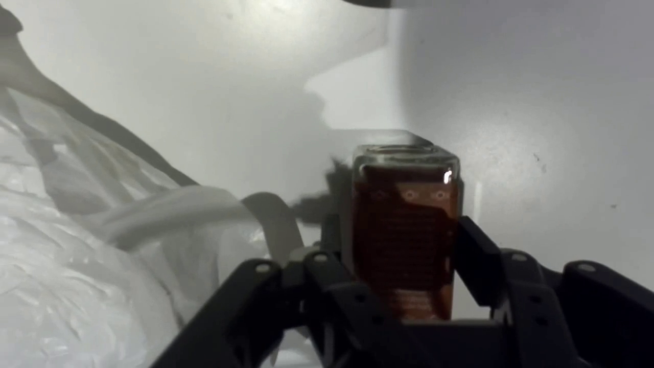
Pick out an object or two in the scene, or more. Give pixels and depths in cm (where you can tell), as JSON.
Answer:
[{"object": "red-brown bottle", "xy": [409, 235], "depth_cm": 16.1}, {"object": "plastic bag", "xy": [102, 265]}]

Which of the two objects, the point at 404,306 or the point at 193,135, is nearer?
the point at 404,306

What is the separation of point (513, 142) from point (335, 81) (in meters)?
0.09

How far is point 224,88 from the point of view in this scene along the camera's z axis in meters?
0.18

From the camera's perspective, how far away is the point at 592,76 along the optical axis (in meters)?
0.17

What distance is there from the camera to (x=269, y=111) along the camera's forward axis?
0.19 metres

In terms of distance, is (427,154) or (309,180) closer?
(427,154)

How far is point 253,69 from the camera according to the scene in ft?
0.60

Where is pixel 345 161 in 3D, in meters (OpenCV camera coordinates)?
(0.008, -0.013, 0.191)

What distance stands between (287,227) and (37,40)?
154 mm

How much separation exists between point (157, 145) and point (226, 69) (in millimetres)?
54

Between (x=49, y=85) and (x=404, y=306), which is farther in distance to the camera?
(x=49, y=85)

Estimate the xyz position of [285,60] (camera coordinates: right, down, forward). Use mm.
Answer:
(-21, -61, 180)

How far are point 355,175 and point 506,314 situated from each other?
0.272ft

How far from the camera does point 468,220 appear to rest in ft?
0.51

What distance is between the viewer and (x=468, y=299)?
0.682ft

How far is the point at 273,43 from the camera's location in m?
0.18

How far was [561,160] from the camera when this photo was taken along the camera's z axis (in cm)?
18.3
